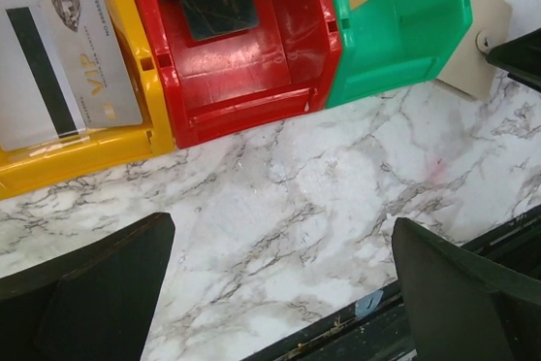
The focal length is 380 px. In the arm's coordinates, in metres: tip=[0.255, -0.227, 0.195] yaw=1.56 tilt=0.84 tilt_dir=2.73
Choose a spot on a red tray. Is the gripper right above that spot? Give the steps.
Red tray: at (267, 73)
Going straight down, the gripper lands at: (199, 179)
Error right in the image: about 0.056 m
Error up in the image: about 0.088 m
Image right, in the arm's axes = (cos(yaw), sin(yaw)) = (cos(1.56), sin(1.56)) = (0.011, 1.000)
Image up, in the arm's axes = (-sin(yaw), cos(yaw)) = (-1.000, 0.011)
Move = error right * image right + error up * image up = 0.056 * (0.011, 1.000) + 0.088 * (-1.000, 0.011) = (-0.087, 0.057) m
New position = tip + move = (0.255, -0.227) + (-0.087, 0.057) = (0.168, -0.170) m
Distance to move = sqrt((-0.087)^2 + 0.057^2) = 0.104 m
Lined up (within 0.02 m)? 0.104 >= 0.02, so no
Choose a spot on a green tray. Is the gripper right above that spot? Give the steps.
Green tray: at (400, 38)
Going straight down, the gripper lands at: (199, 179)
Error right in the image: about 0.189 m
Error up in the image: about 0.127 m
Image right, in the arm's axes = (cos(yaw), sin(yaw)) = (cos(1.56), sin(1.56)) = (0.011, 1.000)
Image up, in the arm's axes = (-sin(yaw), cos(yaw)) = (-1.000, 0.011)
Move = error right * image right + error up * image up = 0.189 * (0.011, 1.000) + 0.127 * (-1.000, 0.011) = (-0.125, 0.190) m
New position = tip + move = (0.255, -0.227) + (-0.125, 0.190) = (0.130, -0.037) m
Distance to move = sqrt((-0.125)^2 + 0.190^2) = 0.227 m
Lined up (within 0.02 m)? 0.227 >= 0.02, so no
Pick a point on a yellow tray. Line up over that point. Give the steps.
Yellow tray: at (16, 172)
Going straight down, the gripper lands at: (199, 179)
Error right in the image: about -0.117 m
Error up in the image: about 0.015 m
Image right, in the arm's axes = (cos(yaw), sin(yaw)) = (cos(1.56), sin(1.56)) = (0.011, 1.000)
Image up, in the arm's axes = (-sin(yaw), cos(yaw)) = (-1.000, 0.011)
Move = error right * image right + error up * image up = -0.117 * (0.011, 1.000) + 0.015 * (-1.000, 0.011) = (-0.016, -0.117) m
New position = tip + move = (0.255, -0.227) + (-0.016, -0.117) = (0.239, -0.344) m
Distance to move = sqrt((-0.016)^2 + (-0.117)^2) = 0.118 m
Already lined up (within 0.02 m)? 0.118 >= 0.02, so no
